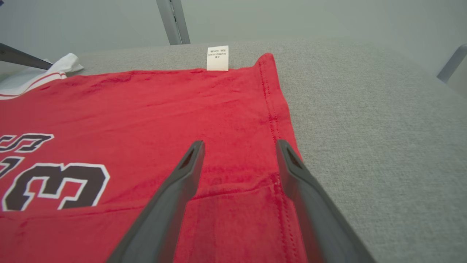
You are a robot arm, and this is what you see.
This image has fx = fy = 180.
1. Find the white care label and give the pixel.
217,57
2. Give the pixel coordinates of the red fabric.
164,106
